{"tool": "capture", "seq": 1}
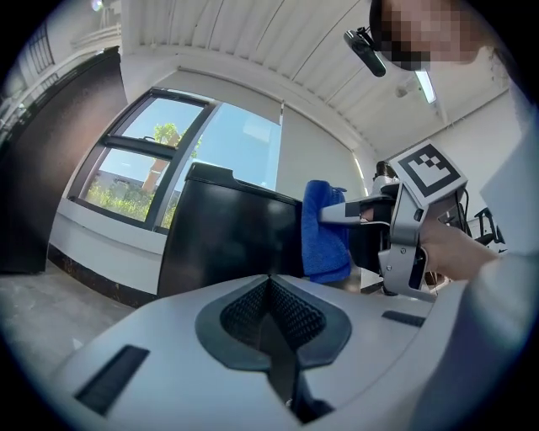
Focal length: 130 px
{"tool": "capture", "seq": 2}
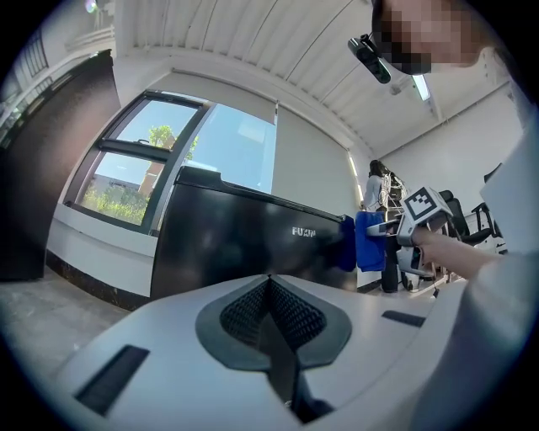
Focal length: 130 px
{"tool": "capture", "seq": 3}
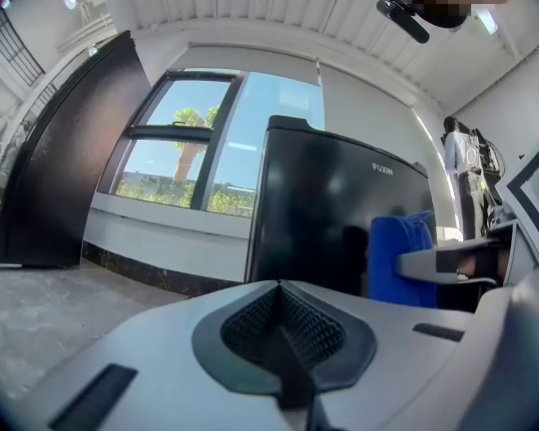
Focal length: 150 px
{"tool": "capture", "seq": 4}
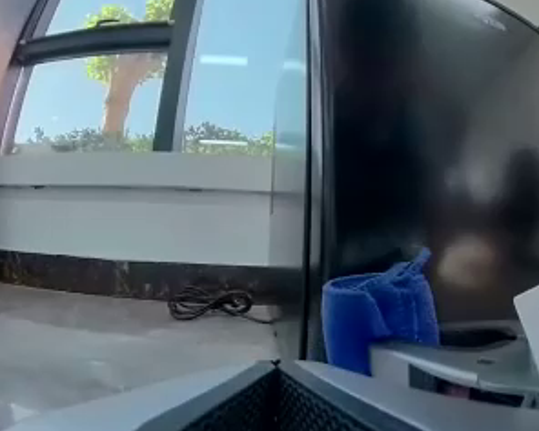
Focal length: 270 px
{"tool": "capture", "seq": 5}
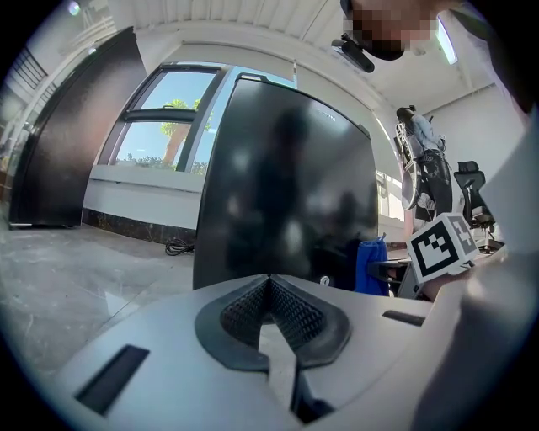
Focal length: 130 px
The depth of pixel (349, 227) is twenty-three centimetres.
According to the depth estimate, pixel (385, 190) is one hundred fifty-six centimetres from the camera.
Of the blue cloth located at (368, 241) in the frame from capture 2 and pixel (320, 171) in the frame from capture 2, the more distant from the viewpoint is pixel (320, 171) in the frame from capture 2.
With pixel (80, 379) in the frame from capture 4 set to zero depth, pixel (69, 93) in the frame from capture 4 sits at eighty-one centimetres.
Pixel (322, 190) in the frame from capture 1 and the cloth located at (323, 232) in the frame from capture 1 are seven centimetres apart.
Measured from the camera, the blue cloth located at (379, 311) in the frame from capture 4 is sixteen centimetres away.
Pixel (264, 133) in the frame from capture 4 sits one hundred four centimetres from the camera.
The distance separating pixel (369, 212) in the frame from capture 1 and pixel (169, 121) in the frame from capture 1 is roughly one hundred sixty-seven centimetres.
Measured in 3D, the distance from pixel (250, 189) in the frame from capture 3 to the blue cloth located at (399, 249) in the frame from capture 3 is ninety-seven centimetres.
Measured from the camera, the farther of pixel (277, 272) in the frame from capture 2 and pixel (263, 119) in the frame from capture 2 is pixel (263, 119) in the frame from capture 2.
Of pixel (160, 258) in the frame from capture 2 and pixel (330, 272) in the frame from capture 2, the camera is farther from pixel (330, 272) in the frame from capture 2.
